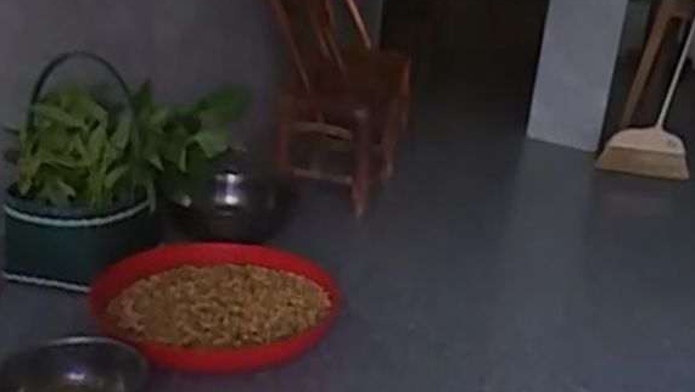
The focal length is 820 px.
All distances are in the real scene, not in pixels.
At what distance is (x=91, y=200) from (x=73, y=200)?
0.110 ft

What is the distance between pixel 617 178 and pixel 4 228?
1.622 metres

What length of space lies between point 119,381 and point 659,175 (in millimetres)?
1649

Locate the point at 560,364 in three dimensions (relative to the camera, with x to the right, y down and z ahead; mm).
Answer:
(408, 323, 1562)

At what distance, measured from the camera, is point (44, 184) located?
1471mm

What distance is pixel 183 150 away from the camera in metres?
1.503

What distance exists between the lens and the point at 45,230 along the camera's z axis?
145.4cm

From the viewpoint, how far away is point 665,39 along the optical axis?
2.546 m

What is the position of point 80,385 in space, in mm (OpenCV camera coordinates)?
(-400, 284, 1247)

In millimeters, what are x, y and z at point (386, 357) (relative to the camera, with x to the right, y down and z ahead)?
(71, 292, 1486)

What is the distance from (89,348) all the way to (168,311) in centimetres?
21.8

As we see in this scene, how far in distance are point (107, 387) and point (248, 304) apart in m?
0.314

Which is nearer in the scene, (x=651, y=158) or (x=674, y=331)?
(x=674, y=331)

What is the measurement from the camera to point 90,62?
1480mm

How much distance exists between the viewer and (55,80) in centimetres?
150.6

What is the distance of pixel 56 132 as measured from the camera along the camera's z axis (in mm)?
1519

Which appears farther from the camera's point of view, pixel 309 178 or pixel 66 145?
pixel 309 178

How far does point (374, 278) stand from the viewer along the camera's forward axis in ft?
5.064

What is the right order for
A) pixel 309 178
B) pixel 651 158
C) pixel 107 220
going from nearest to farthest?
pixel 107 220 → pixel 309 178 → pixel 651 158

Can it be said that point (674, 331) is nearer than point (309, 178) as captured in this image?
Yes

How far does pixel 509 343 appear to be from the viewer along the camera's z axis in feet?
5.020

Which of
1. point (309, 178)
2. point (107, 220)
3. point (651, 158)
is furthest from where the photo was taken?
point (651, 158)

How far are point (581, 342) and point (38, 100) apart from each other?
3.656 feet
